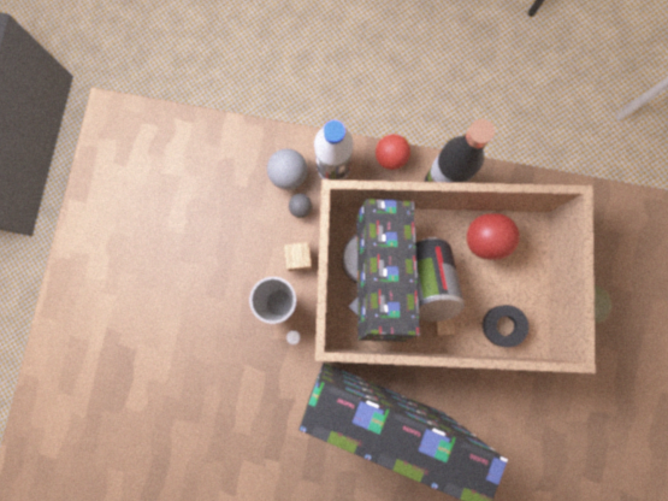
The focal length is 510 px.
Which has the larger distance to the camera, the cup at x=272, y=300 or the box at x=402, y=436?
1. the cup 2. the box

1. the cup

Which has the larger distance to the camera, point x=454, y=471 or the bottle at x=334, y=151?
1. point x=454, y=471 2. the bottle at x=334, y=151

2. the bottle at x=334, y=151

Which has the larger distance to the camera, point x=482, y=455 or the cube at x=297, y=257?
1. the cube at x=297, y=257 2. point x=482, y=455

1. the cube at x=297, y=257

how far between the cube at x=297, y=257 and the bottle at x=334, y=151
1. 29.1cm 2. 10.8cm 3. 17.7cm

3. 17.7cm

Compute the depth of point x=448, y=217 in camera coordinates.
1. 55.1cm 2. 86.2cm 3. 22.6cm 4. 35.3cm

2. 86.2cm

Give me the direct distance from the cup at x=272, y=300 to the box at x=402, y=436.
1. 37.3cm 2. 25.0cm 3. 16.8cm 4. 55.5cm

1. 37.3cm

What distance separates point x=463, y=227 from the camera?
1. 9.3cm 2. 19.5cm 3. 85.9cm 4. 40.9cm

3. 85.9cm

